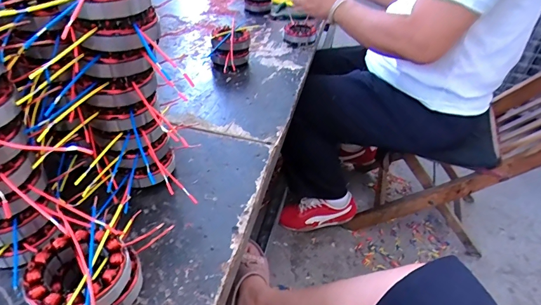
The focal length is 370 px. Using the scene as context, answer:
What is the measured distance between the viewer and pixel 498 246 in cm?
112.5

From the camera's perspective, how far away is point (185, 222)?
466mm

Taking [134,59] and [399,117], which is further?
[399,117]

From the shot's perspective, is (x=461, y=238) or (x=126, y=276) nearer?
(x=126, y=276)

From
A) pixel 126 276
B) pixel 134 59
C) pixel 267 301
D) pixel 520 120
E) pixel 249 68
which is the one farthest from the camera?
pixel 520 120

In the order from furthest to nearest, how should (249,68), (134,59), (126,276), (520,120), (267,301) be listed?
(520,120) > (249,68) > (267,301) > (134,59) > (126,276)

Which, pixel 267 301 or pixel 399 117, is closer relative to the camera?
pixel 267 301

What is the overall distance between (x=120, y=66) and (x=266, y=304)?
1.610ft

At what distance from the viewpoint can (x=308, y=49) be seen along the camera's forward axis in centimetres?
91.2

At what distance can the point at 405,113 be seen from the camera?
2.872ft

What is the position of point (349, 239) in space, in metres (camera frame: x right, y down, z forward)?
(0.242, 0.267, 1.134)

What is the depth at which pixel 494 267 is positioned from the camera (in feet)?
3.497

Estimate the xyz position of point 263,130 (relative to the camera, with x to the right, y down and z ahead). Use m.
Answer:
(-0.011, -0.038, 0.635)

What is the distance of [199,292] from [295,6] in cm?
77.7

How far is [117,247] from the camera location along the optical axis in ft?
1.173

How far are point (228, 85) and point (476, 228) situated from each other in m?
0.913

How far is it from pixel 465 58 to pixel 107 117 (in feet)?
2.335

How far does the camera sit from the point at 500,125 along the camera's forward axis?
100.5cm

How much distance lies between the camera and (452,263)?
486 millimetres

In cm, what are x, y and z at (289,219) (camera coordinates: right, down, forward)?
(5.7, 20.6, 113.6)

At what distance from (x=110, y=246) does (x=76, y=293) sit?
0.054 m

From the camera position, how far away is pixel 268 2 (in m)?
1.127

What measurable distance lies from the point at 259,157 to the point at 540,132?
2.530 feet
